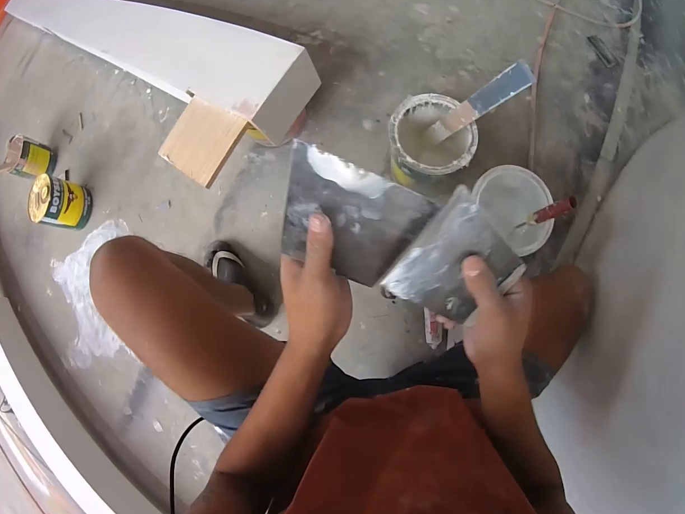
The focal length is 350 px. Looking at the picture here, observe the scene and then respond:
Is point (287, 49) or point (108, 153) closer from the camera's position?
point (287, 49)

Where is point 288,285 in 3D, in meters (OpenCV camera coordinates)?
(-0.048, 0.026, 0.308)

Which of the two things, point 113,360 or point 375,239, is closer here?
point 375,239

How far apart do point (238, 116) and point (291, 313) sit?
18.33 inches

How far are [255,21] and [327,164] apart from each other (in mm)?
942

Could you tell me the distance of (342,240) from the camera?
306 mm

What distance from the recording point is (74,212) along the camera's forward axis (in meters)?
0.88

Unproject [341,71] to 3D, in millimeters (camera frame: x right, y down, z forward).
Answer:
(0, -496, 831)

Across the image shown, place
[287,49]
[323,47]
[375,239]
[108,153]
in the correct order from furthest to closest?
[108,153] → [323,47] → [287,49] → [375,239]

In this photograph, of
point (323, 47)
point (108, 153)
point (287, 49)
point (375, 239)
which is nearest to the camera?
point (375, 239)

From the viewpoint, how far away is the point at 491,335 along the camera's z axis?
293mm

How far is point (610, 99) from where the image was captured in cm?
68.5

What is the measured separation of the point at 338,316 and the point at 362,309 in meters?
0.47

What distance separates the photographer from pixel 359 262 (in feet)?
1.03

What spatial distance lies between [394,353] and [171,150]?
2.219 feet

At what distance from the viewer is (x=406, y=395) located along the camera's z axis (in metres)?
0.41

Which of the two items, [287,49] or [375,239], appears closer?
[375,239]

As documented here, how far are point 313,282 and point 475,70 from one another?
31.00 inches

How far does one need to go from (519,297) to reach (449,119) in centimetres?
44.0

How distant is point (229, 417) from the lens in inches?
15.10

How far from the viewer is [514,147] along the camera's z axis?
2.416ft

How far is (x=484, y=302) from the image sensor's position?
0.29 meters

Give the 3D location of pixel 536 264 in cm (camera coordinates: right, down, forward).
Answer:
(45.9, 2.4, 72.6)
